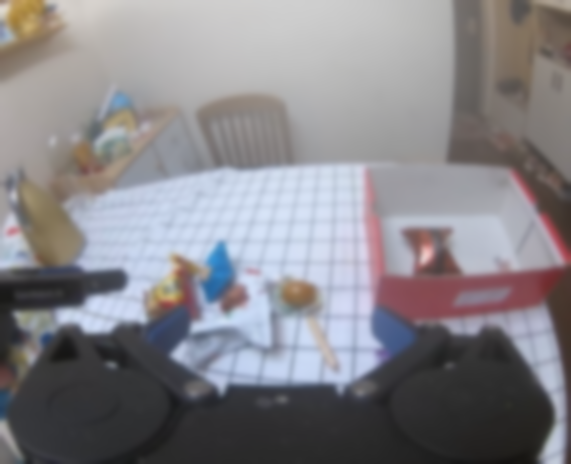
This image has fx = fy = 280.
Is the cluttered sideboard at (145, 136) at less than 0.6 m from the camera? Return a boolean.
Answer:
False
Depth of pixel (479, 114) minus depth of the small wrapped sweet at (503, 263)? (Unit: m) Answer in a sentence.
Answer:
Pixel (479, 114) is farther by 1.942 m.
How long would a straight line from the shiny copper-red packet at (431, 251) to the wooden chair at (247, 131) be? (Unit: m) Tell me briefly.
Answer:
~1.089 m
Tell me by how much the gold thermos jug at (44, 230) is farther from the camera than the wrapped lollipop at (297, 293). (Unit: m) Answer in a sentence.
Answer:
It's 0.104 m deeper.
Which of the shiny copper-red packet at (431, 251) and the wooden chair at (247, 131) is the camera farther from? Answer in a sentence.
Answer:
The wooden chair is deeper.
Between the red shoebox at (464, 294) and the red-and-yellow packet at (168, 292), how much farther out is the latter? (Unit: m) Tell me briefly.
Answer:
Approximately 0.091 m.
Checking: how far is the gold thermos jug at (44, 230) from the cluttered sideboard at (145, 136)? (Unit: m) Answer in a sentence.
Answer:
I get 0.657 m.
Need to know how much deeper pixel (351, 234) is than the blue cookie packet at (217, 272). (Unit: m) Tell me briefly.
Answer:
Looks like 0.062 m.
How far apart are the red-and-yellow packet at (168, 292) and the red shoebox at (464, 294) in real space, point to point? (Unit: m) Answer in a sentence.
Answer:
It's about 0.386 m.
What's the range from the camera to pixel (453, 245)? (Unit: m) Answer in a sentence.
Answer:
The camera is 0.403 m from pixel (453, 245).
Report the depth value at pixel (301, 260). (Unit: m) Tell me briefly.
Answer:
Approximately 0.444 m.
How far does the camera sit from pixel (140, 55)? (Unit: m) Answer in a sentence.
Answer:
That's 0.982 m.
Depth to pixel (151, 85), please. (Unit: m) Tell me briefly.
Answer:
About 1.100 m.
